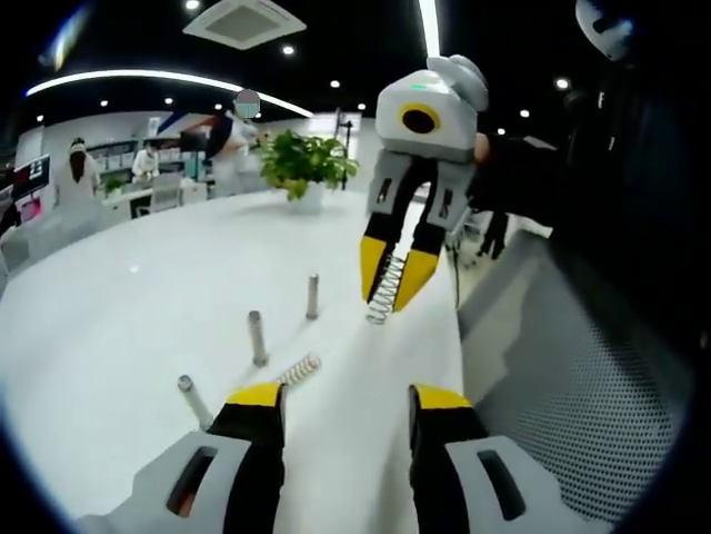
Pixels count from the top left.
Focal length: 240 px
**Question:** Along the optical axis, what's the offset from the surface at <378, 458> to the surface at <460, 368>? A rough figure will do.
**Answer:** 10 centimeters

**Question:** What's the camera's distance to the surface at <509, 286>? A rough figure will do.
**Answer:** 26 centimeters

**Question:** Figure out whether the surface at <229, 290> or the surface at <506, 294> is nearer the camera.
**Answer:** the surface at <506, 294>

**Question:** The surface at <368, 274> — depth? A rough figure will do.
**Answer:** 17 centimeters

